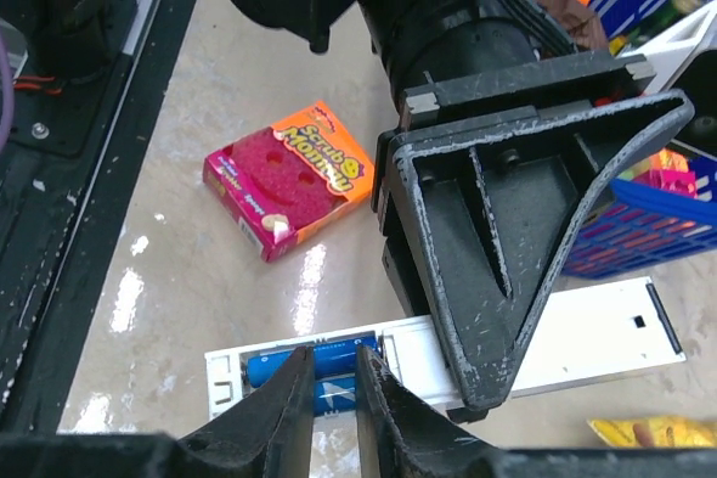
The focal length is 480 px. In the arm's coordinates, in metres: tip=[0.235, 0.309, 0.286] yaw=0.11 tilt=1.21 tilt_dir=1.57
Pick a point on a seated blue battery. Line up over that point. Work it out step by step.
Seated blue battery: at (334, 393)
Spot straight below the gripper: (333, 355)
Offset right in the picture ≈ 0.001 m
Offset up in the picture ≈ -0.012 m
Picture right, in the arm's axes = (cos(yaw), sin(yaw)) = (cos(0.11), sin(0.11)) = (0.994, 0.110)
Picture up, in the arm's axes = (-sin(yaw), cos(yaw)) = (-0.110, 0.994)
Move = offset right * picture right + offset up * picture up = 0.001 * (0.994, 0.110) + (-0.012) * (-0.110, 0.994) = (0.002, -0.012) m
Target = tip + move = (0.235, 0.309) + (0.002, -0.012) = (0.237, 0.297) m
Distance to move = sqrt(0.002^2 + (-0.012)^2) = 0.012 m
Lined up to begin with (within 0.02 m)? 0.012 < 0.02, so yes
